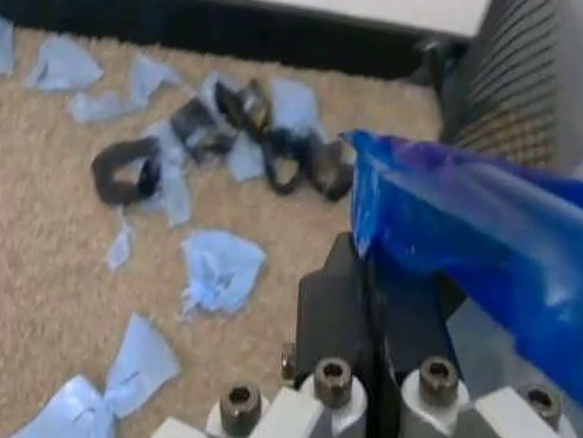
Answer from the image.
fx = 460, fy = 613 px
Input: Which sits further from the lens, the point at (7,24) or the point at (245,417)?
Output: the point at (7,24)
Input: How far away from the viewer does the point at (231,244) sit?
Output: 36.2 cm
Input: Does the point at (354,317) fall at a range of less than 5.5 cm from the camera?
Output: no
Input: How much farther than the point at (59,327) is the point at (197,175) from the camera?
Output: 8.4 cm
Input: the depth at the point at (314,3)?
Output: 46.1 cm
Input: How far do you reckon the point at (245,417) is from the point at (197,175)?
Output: 32.2 cm
